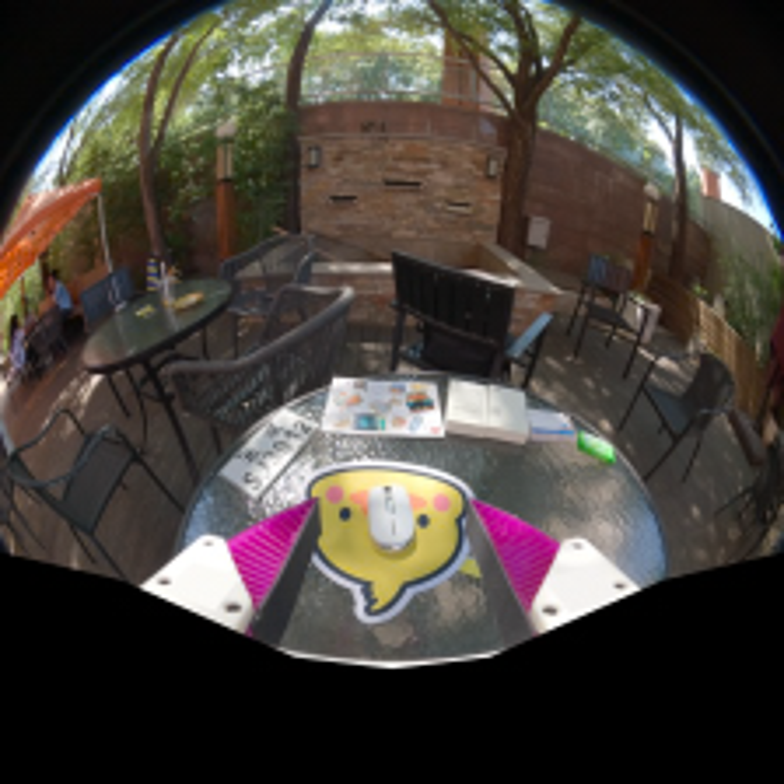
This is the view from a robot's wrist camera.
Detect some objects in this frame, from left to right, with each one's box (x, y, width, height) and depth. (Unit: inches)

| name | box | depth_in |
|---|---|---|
| round glass table | [178, 388, 490, 277] | 16.4 |
| yellow bird mouse pad | [308, 462, 164, 161] | 13.4 |
| colorful printed paper | [322, 378, 122, 60] | 22.2 |
| white computer mouse | [368, 483, 48, 67] | 14.2 |
| black metal chair | [392, 252, 161, 136] | 39.9 |
| open white book | [444, 378, 84, 66] | 20.9 |
| blue white booklet | [528, 410, 50, 31] | 20.7 |
| black metal chair | [567, 256, 84, 122] | 83.4 |

